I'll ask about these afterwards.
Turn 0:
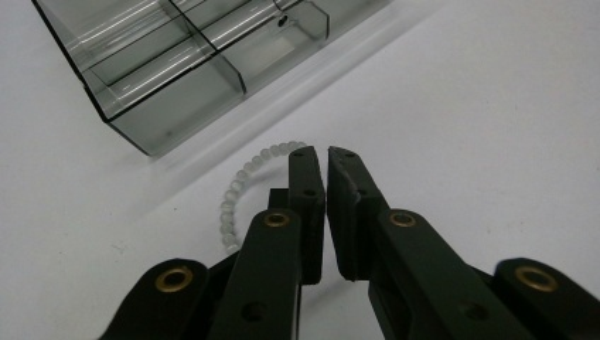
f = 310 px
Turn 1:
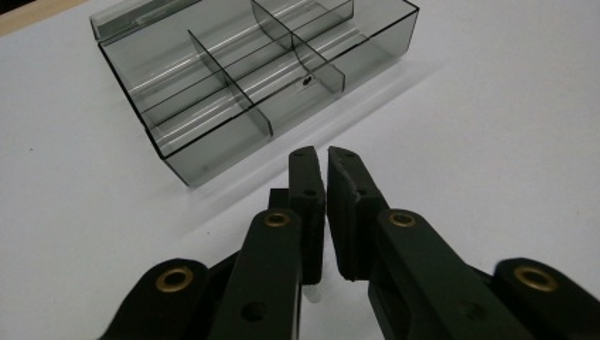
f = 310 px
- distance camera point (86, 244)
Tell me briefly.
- 18.5 centimeters from the camera.
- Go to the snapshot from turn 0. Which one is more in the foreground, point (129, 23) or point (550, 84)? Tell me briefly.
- Point (550, 84), it seems.
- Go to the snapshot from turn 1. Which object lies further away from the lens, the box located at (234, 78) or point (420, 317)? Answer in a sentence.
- The box located at (234, 78) is more distant.
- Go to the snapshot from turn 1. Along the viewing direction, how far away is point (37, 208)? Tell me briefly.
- Approximately 20.0 centimeters.
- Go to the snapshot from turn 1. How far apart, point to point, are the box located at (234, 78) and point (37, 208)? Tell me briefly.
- 15.8 centimeters
